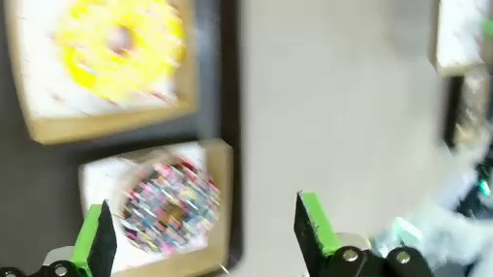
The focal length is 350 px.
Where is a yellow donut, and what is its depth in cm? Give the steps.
Pixel: (120, 34)
Edge pixels: (70, 74), (170, 5)
Size in the image = sqrt((170 - 70)^2 + (74 - 5)^2) = 121 px
Actual size: about 9.3 cm
Depth = focal length * actual size / size in the image = 350 * 9.3 / 121 = 26.9 cm
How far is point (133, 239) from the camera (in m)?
0.286
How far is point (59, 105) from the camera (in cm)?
26.2
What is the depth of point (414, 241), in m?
0.814
